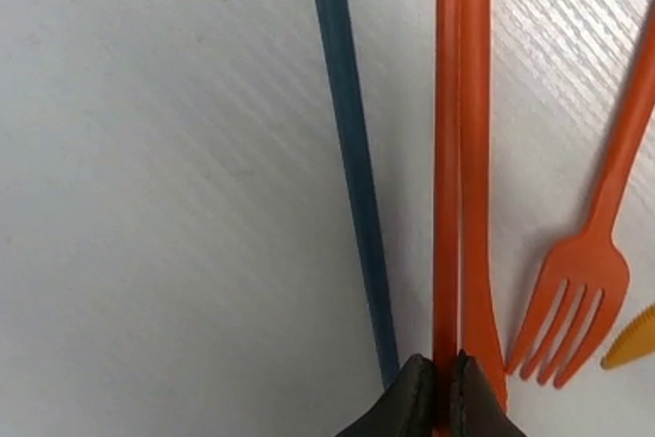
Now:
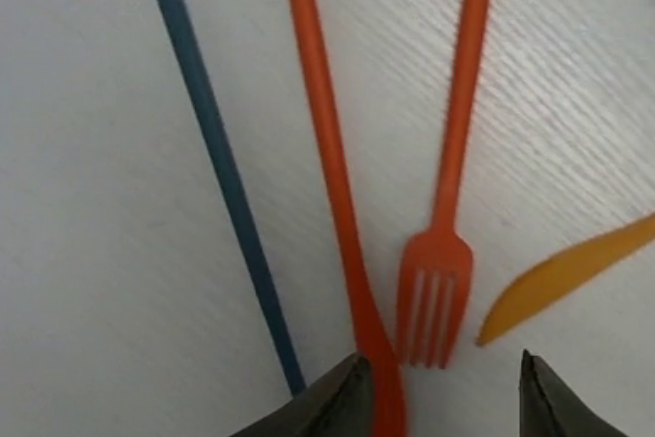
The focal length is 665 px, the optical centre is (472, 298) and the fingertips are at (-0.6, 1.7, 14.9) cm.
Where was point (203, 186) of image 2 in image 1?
[305, 134]
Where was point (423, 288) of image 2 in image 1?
[562, 302]
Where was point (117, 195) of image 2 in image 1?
[196, 130]
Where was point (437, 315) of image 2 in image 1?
[571, 334]
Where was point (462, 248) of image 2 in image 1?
[619, 262]
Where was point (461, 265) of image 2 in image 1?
[614, 282]
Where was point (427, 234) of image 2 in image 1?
[578, 240]
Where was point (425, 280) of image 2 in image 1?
[566, 293]
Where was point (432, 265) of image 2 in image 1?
[579, 278]
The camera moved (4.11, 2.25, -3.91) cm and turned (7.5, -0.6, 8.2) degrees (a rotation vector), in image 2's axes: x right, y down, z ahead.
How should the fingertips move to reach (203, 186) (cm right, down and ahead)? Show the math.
Same point in image 1: (305, 134)
Lens distortion: small
Without the rotation = (305, 134) rotated by (-7.5, 0.6, -8.2) degrees = (301, 248)
Parallax in x = 301 - 203 = 98 px
Pixels from centre = 301 - 472 = -171 px
Depth = (focal length * move right - pixels from centre * move ahead) / parallax = (665 * 4.11 - (-171) * (-3.91)) / 98 = (2733.15 - 668.61) / 98 = 2064.54 / 98 = 21.1 cm
Right of the camera = (x - centre x) * depth / focal length = (203 - 472) * 21.1 / 665 = -8.5 cm
Down from the camera = (y - centre y) * depth / focal length = (186 - 298) * 21.1 / 665 = -3.6 cm
From the fingertips = (right, down, depth) - fingertips = (-8.5, -3.6, 21.1) - (-0.6, 1.7, 14.9) = (-7.9, -5.3, 6.2) cm
Between the fingers? no
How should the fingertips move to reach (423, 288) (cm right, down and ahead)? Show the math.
Same point in image 1: (562, 302)
Lens distortion: small
Without the rotation = (562, 302) rotated by (-7.5, 0.6, -8.2) degrees = (576, 376)
Parallax in x = 576 - 423 = 153 px
Pixels from centre = 576 - 472 = 104 px
Depth = (focal length * move right - pixels from centre * move ahead) / parallax = (665 * 4.11 - 104 * (-3.91)) / 153 = (2733.15 - (-406.64)) / 153 = 3139.79 / 153 = 20.5 cm
Right of the camera = (x - centre x) * depth / focal length = (423 - 472) * 20.5 / 665 = -1.5 cm
Down from the camera = (y - centre y) * depth / focal length = (288 - 298) * 20.5 / 665 = -0.3 cm
From the fingertips = (right, down, depth) - fingertips = (-1.5, -0.3, 20.5) - (-0.6, 1.7, 14.9) = (-0.9, -2.0, 5.6) cm
Between the fingers? no
